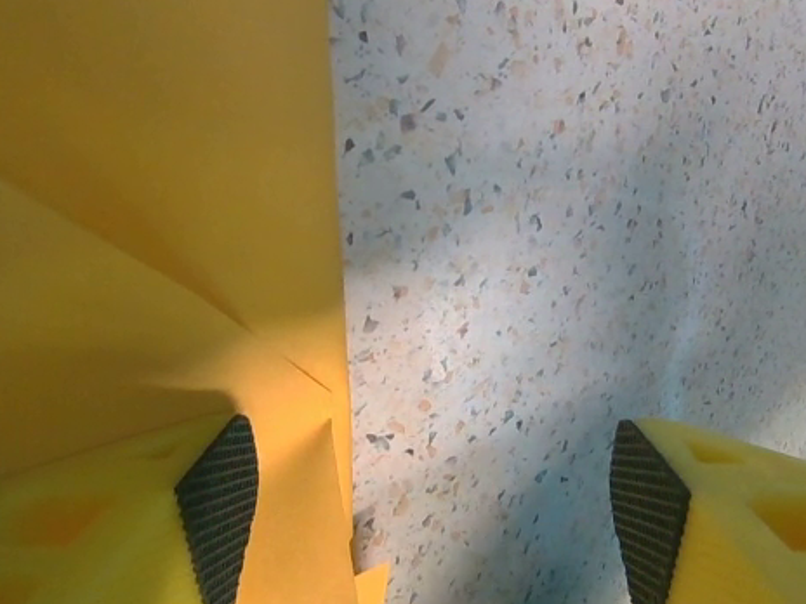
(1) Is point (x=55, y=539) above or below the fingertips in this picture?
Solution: In the picture, point (x=55, y=539) is below the fingertips.
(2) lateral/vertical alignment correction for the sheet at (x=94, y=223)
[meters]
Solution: That's 0.037 metres to the left and 0.038 metres up.
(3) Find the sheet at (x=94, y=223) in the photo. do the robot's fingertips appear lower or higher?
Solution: The robot's fingertips are lower in the photo.
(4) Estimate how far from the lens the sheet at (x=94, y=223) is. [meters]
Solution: Looks like 0.073 metres.
